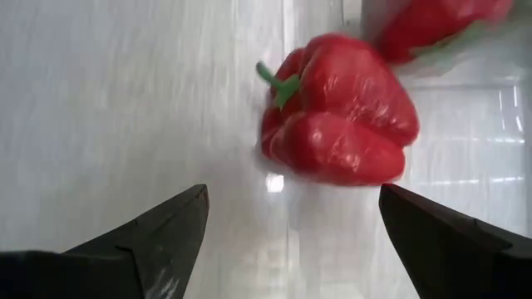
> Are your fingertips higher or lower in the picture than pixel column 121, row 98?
The fingertips are lower in the picture.
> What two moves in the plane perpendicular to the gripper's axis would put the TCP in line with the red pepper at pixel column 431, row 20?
The move is 63 mm right and 69 mm up.
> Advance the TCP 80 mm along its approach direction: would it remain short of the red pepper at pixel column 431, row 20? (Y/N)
N
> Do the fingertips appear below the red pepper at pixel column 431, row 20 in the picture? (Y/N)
Y.
